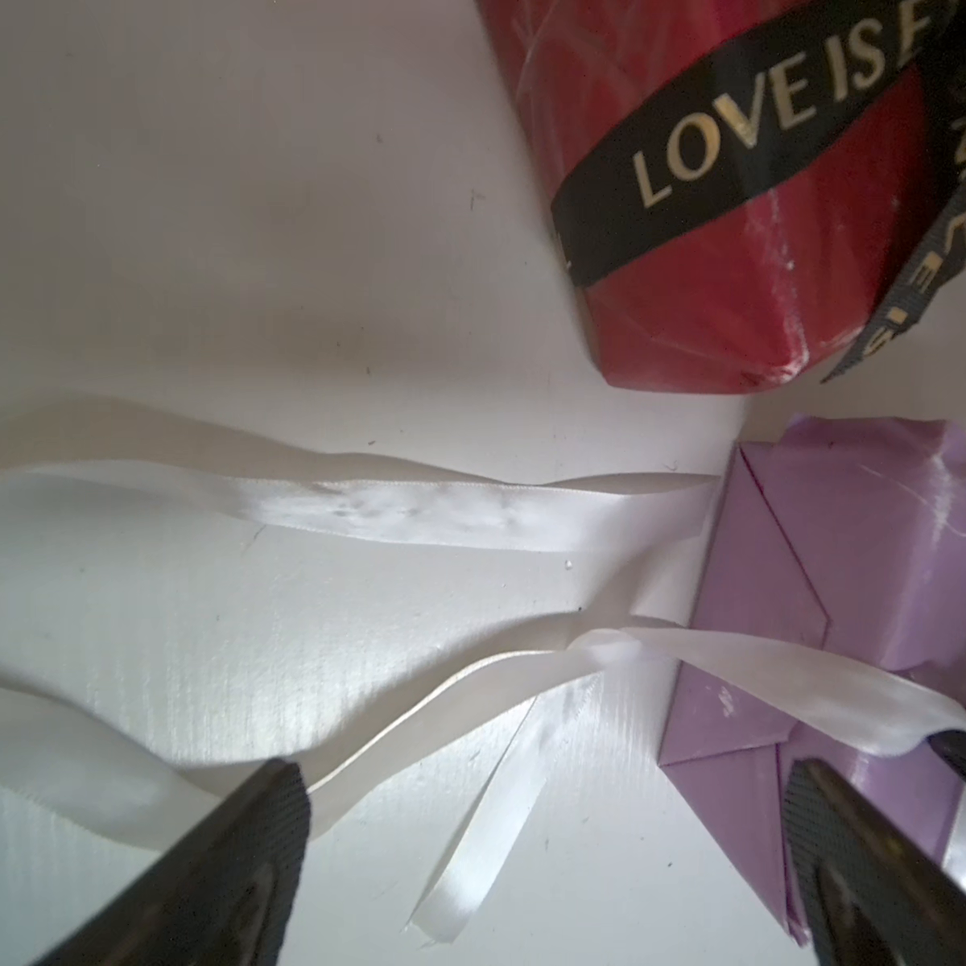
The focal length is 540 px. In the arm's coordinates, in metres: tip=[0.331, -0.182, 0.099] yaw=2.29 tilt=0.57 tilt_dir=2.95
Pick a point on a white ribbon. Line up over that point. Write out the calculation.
White ribbon: pixel (10, 736)
Going straight down, the gripper lands at: (427, 622)
Error right in the picture ~ -0.101 m
Error up in the picture ~ -0.012 m
Picture right, in the arm's axes = (cos(yaw), sin(yaw)) = (cos(2.29), sin(2.29)) = (-0.659, 0.752)
Picture up, in the arm's axes = (-sin(yaw), cos(yaw)) = (-0.752, -0.659)
Move = error right * picture right + error up * picture up = -0.101 * (-0.659, 0.752) + (-0.012) * (-0.752, -0.659) = (0.076, -0.068) m
Target = tip + move = (0.331, -0.182) + (0.076, -0.068) = (0.407, -0.250) m
Distance to move = sqrt(0.076**2 + (-0.068)**2) = 0.102 m
Already lined up (within 0.02 m)? 0.102 >= 0.02, so no
